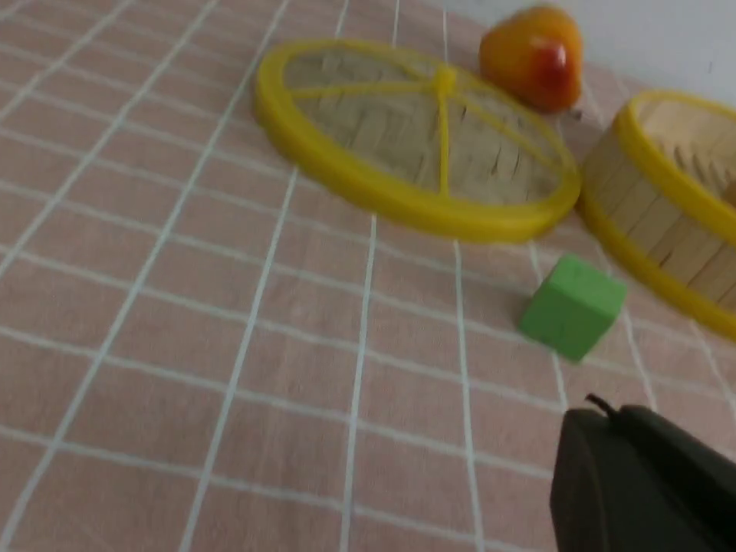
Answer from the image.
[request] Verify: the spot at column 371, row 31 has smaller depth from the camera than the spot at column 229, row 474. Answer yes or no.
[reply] no
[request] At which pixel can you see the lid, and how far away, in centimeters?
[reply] column 417, row 139, 39.7 cm
